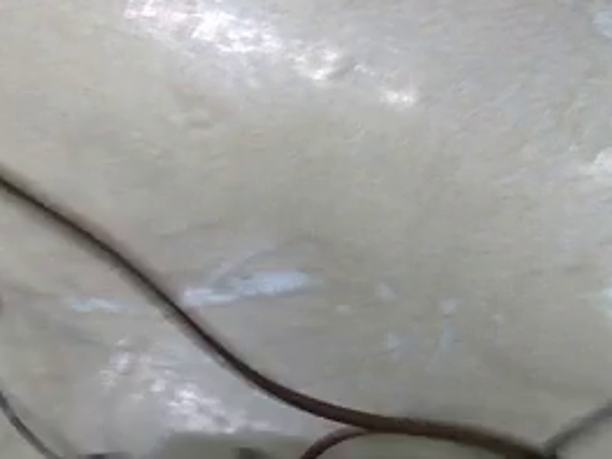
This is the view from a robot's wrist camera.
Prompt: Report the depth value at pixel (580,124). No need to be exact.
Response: 6 inches.

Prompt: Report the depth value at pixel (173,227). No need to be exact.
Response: 6 inches.

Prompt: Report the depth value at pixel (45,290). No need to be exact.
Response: 6 inches.

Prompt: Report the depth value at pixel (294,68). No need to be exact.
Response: 6 inches.

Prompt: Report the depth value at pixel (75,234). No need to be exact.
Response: 6 inches.

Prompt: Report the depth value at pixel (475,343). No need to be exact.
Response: 6 inches.

